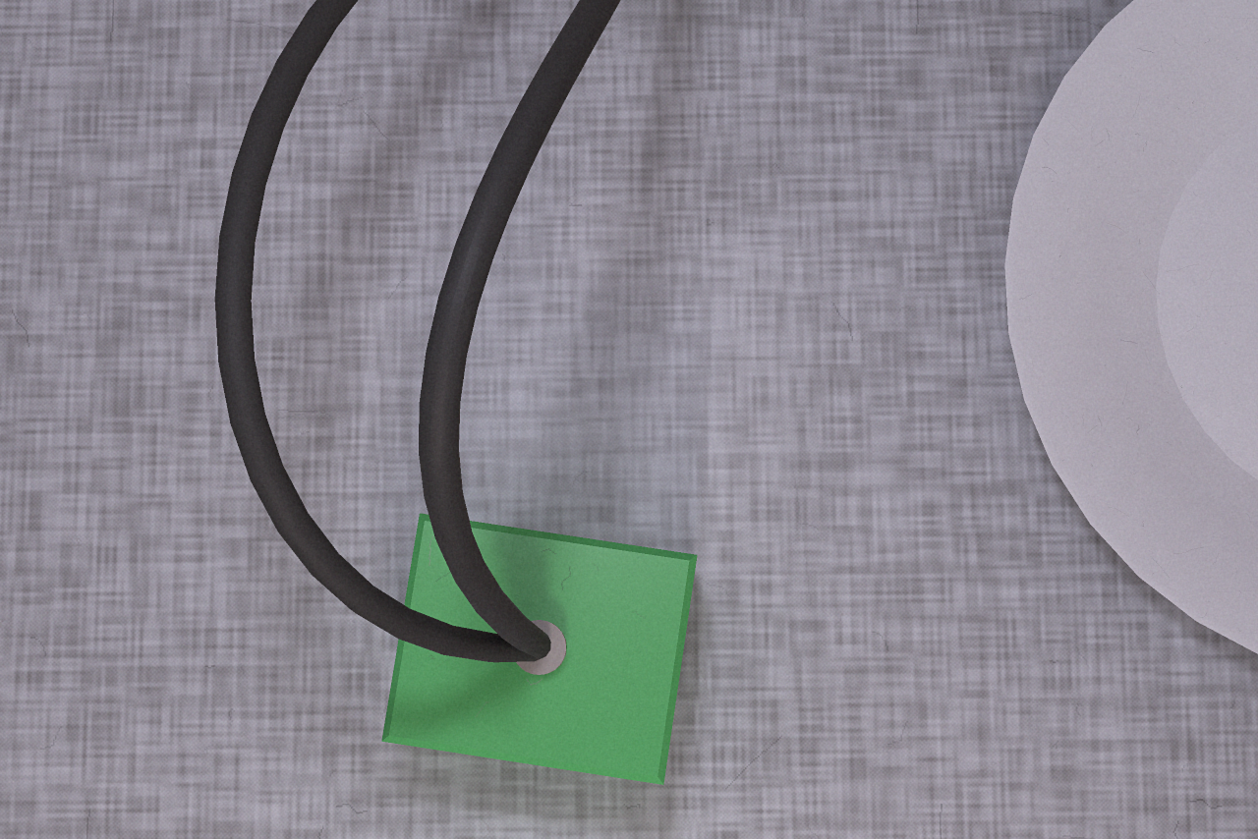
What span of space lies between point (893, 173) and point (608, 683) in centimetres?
19.0

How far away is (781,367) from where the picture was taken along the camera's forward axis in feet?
1.894

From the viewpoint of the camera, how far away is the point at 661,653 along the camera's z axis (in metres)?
0.509

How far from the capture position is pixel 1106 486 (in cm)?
55.1

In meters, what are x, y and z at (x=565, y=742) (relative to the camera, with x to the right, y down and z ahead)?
(-0.017, 0.088, 0.506)

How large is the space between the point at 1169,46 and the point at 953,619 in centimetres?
18.7

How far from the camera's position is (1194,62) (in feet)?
1.887

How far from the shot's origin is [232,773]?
0.563m

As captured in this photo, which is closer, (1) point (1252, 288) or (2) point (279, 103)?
(2) point (279, 103)

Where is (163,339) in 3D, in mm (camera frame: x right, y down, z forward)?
(-145, -25, 580)

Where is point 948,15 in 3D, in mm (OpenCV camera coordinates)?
(101, -128, 592)

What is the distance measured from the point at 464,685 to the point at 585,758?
0.039 meters

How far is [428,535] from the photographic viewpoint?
0.514 meters

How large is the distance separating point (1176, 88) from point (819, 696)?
21.7 cm

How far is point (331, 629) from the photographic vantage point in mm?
568

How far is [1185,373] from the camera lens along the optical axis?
57.1cm

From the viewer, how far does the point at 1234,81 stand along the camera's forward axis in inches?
22.79

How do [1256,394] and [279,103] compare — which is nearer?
[279,103]

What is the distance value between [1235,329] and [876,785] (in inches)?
7.01

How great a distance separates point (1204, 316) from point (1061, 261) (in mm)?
50
